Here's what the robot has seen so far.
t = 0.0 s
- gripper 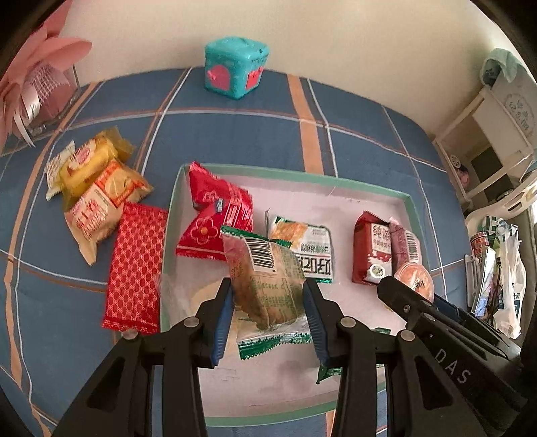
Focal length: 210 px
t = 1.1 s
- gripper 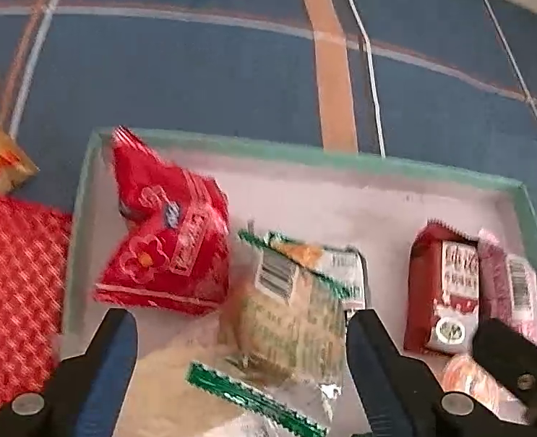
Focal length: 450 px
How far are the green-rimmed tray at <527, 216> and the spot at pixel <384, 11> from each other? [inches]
8.3
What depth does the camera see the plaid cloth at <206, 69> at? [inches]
10.7
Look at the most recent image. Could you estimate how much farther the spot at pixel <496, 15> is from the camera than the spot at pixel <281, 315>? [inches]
10.4
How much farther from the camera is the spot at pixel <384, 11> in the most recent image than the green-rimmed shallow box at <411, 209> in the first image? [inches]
4.8
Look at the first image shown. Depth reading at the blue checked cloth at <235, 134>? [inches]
9.1
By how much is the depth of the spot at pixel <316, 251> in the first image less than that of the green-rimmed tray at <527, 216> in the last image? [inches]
4.2
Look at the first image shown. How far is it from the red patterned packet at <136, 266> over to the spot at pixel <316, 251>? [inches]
6.2
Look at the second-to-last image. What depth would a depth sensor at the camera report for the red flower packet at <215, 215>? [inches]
5.7
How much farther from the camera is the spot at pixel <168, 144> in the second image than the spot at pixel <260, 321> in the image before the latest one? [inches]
4.9
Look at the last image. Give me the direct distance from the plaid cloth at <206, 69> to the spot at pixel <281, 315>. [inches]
6.8
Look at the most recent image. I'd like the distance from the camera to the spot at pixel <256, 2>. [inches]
12.2
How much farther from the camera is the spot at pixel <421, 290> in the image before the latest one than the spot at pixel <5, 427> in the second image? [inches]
2.3
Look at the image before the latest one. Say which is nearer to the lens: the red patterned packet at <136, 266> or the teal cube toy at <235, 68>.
red patterned packet
